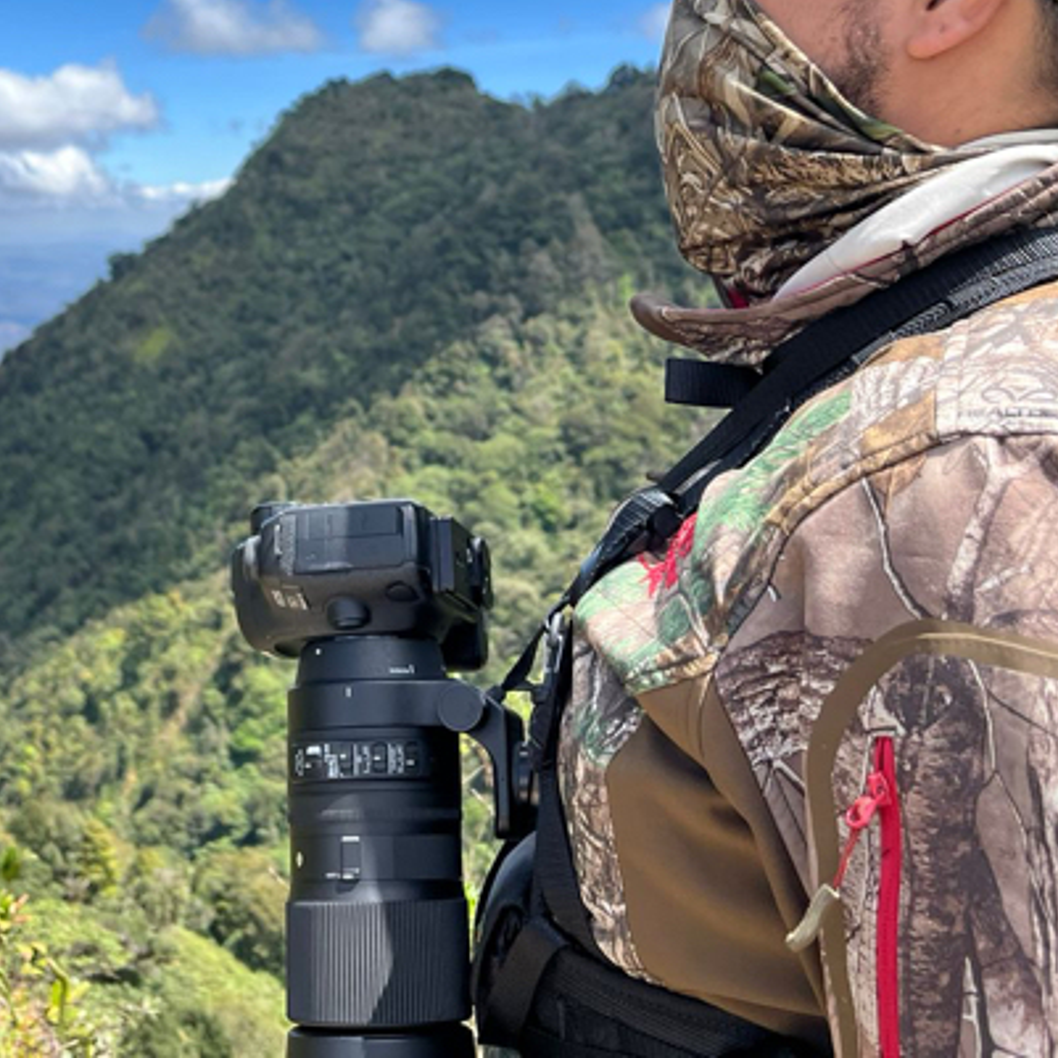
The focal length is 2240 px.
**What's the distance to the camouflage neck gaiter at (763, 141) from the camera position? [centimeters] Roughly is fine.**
About 122 cm

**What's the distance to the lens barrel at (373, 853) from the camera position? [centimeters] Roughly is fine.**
About 126 cm

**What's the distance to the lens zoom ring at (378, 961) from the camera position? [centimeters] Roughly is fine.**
About 123 cm

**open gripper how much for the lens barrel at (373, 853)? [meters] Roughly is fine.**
About 0.09 m

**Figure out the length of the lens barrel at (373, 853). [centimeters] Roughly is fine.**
About 24 cm

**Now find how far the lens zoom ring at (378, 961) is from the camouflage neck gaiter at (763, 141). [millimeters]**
About 497 mm

